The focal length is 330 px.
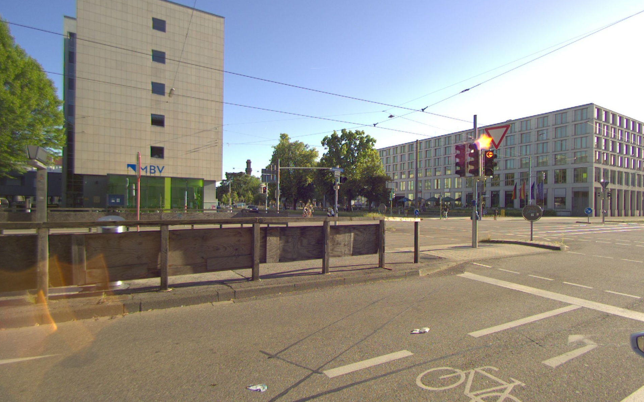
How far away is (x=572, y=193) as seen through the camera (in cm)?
7225

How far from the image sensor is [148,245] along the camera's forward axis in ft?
16.4

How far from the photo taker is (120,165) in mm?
34151

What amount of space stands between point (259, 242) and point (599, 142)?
9086 cm

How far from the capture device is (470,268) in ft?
25.0

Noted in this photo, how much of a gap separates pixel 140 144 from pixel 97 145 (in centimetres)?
373

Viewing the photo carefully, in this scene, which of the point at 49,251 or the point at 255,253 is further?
the point at 255,253

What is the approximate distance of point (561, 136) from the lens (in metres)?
73.9

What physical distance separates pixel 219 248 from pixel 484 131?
9.54 m

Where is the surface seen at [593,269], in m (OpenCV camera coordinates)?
(6.34, 1.54, 7.72)

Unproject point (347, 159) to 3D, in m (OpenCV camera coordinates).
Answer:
(5.08, -7.91, 66.60)

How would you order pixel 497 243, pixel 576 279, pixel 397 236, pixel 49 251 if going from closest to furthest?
pixel 49 251
pixel 576 279
pixel 497 243
pixel 397 236

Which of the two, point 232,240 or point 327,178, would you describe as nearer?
point 232,240

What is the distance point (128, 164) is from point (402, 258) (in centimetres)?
3058

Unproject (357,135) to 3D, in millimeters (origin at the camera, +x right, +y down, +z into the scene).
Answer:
(7197, -12562, 66755)

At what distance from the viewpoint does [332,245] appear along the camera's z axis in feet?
21.8

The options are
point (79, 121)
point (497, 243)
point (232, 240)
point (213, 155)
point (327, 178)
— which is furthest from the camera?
point (327, 178)

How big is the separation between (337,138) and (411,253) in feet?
197

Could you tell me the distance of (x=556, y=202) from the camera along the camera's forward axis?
245 feet

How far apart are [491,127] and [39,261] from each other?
464 inches

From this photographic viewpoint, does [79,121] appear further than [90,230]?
Yes

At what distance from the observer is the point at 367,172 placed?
194ft

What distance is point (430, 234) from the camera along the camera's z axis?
53.3 ft
